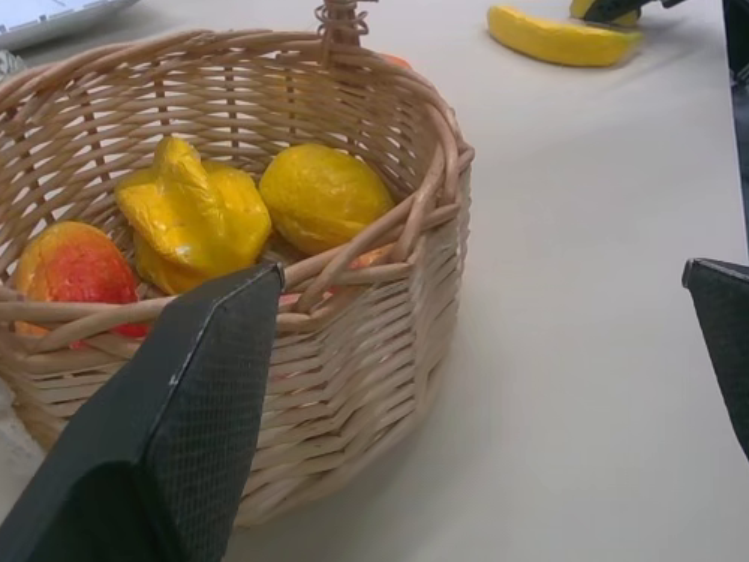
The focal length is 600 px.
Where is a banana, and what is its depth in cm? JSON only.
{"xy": [575, 45], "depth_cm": 51.6}
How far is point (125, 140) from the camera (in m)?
0.28
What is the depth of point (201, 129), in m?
0.31
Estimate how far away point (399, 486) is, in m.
0.21
